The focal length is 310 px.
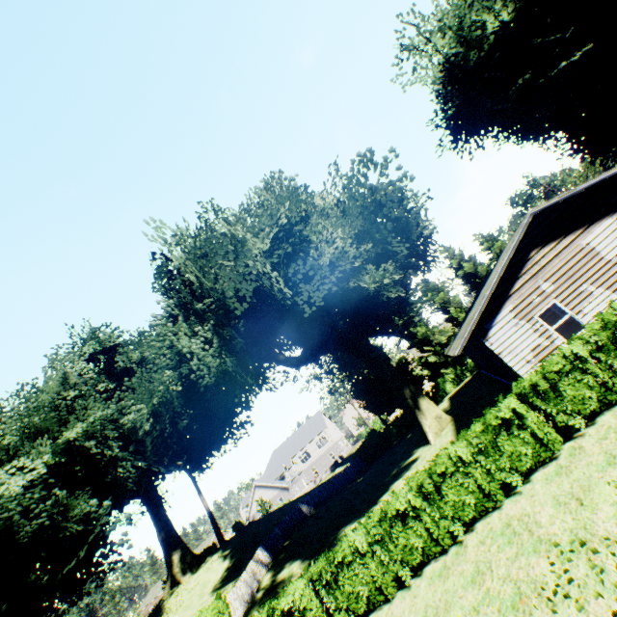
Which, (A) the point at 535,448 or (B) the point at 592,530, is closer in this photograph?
(B) the point at 592,530

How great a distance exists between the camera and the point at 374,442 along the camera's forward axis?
118 ft

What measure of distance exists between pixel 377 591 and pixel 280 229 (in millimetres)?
14786

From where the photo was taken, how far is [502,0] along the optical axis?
634 inches

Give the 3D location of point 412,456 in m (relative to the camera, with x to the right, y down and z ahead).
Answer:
(7.49, 10.70, 22.30)

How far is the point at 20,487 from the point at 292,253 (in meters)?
22.3

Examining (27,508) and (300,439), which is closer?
(27,508)

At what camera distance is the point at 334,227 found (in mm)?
17734

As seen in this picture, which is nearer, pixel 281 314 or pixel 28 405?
pixel 281 314

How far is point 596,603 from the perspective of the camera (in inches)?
180

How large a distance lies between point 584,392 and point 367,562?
311 inches

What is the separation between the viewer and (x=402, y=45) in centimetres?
2061

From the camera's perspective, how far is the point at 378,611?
28.5 feet

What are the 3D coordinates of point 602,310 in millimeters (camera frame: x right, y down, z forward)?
(11389, 94, 11969)

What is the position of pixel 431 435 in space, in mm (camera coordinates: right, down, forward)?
(8461, 8726, 21234)

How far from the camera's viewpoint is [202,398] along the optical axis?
34.0 m

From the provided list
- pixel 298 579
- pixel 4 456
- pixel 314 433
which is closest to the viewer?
pixel 298 579

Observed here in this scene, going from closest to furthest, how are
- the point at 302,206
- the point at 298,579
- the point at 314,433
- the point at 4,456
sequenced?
the point at 298,579 → the point at 302,206 → the point at 4,456 → the point at 314,433

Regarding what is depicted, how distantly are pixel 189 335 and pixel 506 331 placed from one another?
59.2 feet

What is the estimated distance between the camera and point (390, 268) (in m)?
18.5

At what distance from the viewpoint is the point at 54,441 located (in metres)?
26.8

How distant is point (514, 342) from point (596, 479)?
278 inches

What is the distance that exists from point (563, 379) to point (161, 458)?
3618cm
